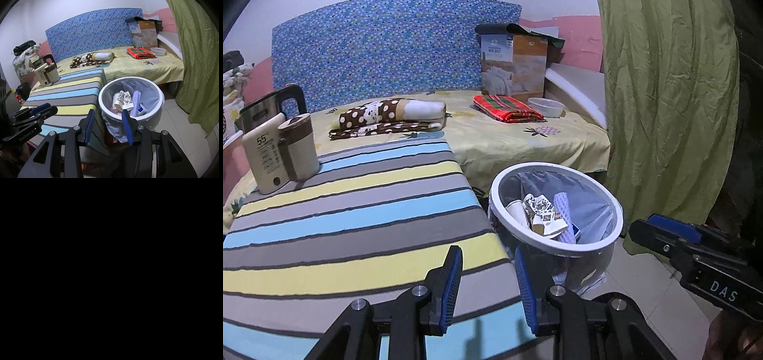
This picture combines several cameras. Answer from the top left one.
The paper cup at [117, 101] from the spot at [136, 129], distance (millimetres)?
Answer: ~233mm
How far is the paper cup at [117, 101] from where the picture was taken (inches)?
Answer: ~12.1in
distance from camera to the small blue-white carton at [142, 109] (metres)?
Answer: ~0.306m
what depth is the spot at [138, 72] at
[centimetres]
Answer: ~63.5cm
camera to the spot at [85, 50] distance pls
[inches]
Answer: ~55.9in
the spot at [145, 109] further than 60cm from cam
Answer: nope
